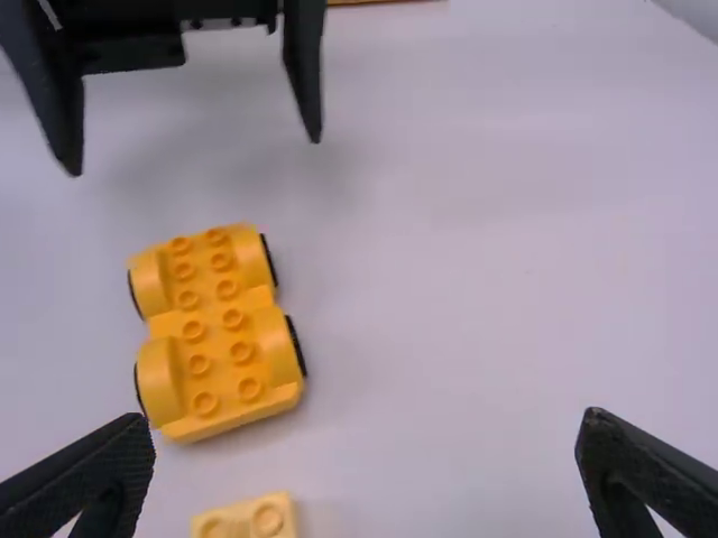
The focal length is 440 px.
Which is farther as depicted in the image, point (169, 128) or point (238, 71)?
point (238, 71)

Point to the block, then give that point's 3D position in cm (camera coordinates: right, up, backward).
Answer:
(246,518), at (-3.6, -7.6, -13.6)

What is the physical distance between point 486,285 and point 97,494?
0.18m

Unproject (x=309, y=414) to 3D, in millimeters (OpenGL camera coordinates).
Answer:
(-21, -56, -177)

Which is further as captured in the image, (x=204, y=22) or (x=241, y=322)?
(x=204, y=22)

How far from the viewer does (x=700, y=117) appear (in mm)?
309

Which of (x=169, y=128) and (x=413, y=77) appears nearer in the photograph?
(x=169, y=128)

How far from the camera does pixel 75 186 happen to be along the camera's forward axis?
25.9 cm

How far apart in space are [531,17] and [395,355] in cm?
37.4

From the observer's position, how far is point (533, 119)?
0.30 meters

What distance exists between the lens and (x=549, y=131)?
29.5cm

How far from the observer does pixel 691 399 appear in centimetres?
18.1

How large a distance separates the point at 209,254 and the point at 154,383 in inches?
2.58

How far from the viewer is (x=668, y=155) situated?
0.28 m

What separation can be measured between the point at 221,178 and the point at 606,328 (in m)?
0.22

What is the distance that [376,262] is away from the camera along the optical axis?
0.22 meters

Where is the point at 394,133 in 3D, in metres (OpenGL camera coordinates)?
(0.022, 0.093, -0.292)

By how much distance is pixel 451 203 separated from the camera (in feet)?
0.83
